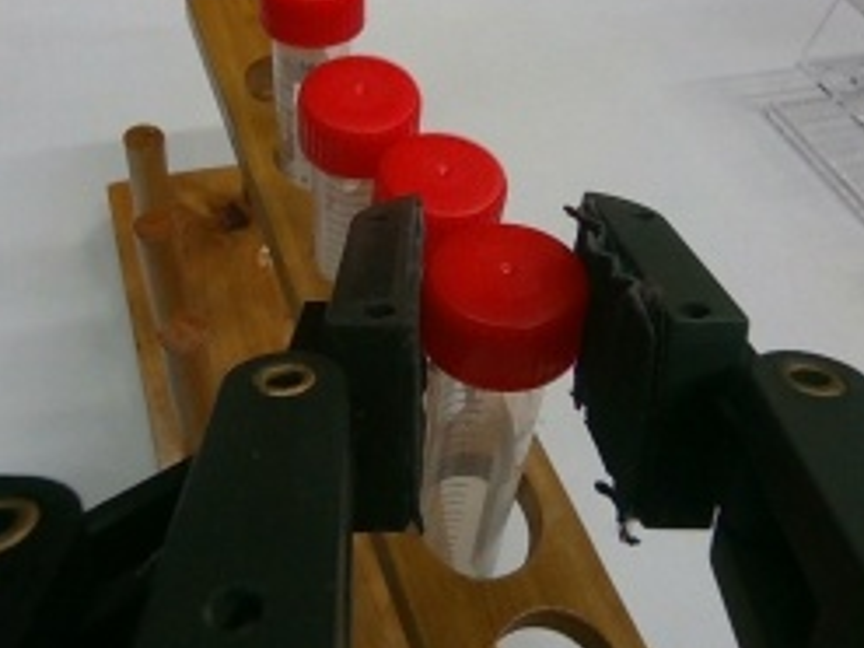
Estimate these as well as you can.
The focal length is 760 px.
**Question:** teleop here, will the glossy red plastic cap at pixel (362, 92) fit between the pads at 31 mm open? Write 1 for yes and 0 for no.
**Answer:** 1

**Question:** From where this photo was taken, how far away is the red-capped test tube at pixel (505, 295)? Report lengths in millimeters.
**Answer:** The distance from the camera to the red-capped test tube at pixel (505, 295) is 86 mm.

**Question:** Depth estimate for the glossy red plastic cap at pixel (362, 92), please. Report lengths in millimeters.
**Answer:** Judging by eye, the glossy red plastic cap at pixel (362, 92) is 128 mm from the camera.

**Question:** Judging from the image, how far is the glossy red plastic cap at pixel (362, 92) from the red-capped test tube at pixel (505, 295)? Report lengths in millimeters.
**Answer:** A string stretched from the glossy red plastic cap at pixel (362, 92) to the red-capped test tube at pixel (505, 295) would measure 55 mm.

